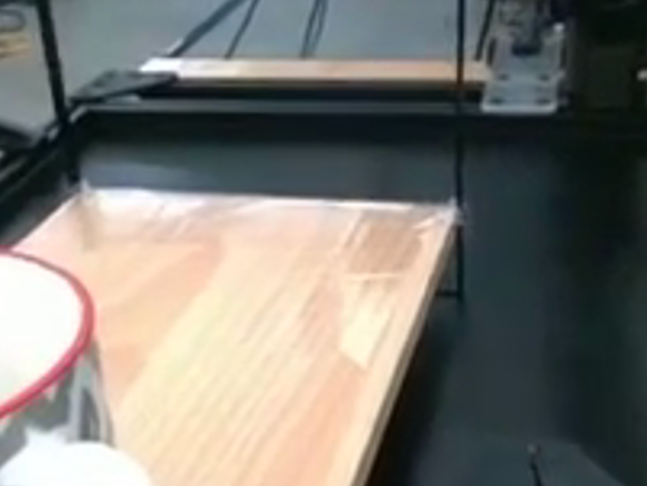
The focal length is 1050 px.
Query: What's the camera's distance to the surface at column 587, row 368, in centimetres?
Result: approximately 43.3 cm
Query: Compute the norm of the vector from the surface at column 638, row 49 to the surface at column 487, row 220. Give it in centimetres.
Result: approximately 18.2 cm
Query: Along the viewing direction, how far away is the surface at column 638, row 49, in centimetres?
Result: approximately 65.5 cm
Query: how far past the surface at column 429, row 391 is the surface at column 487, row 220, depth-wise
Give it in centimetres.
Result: approximately 13.5 cm
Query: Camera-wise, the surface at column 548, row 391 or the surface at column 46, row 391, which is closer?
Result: the surface at column 46, row 391
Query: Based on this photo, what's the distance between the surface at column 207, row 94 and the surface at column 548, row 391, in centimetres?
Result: approximately 40.1 cm
